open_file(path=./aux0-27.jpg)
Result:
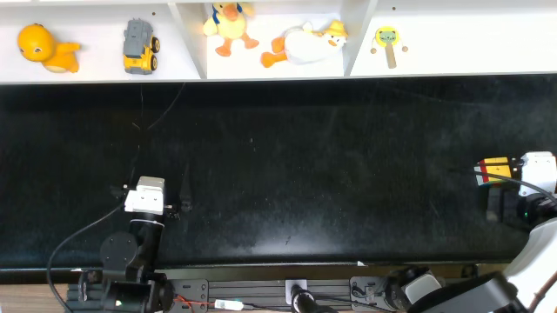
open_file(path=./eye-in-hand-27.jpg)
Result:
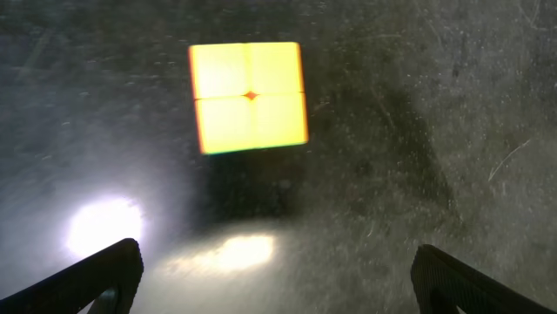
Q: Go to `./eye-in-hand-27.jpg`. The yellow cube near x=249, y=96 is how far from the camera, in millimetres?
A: 131 mm
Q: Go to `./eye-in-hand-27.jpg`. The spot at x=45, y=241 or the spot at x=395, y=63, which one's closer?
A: The spot at x=45, y=241
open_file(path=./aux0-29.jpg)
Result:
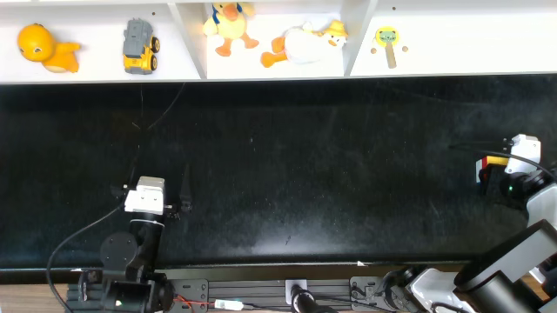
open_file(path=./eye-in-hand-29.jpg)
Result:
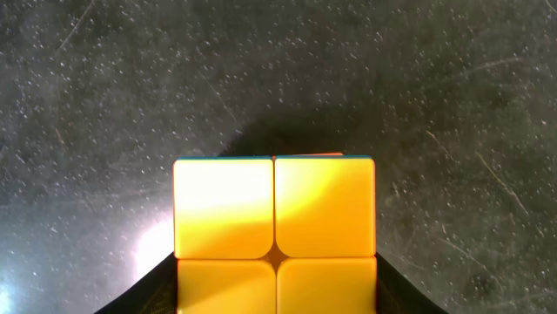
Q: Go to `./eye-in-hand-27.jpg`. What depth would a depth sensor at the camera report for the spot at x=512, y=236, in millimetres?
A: 219 mm
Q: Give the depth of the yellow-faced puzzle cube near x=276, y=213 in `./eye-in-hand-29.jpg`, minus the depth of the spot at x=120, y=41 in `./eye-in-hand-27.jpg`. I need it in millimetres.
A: -98 mm
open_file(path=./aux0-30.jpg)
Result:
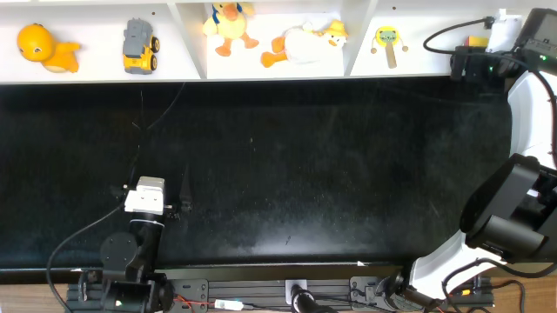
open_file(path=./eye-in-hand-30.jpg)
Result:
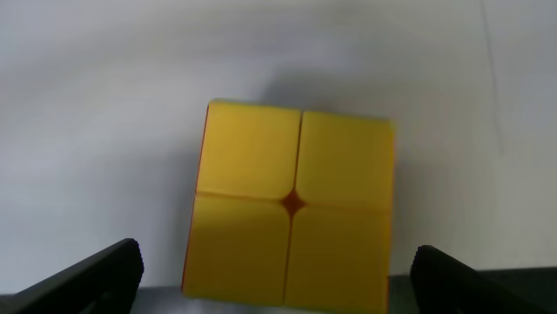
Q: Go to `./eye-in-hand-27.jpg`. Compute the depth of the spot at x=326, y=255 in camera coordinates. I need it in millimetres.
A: 191 mm
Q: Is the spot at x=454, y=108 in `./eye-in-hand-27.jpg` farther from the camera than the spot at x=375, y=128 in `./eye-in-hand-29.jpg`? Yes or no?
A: Yes
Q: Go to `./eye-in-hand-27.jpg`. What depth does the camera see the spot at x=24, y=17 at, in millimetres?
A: 157 mm
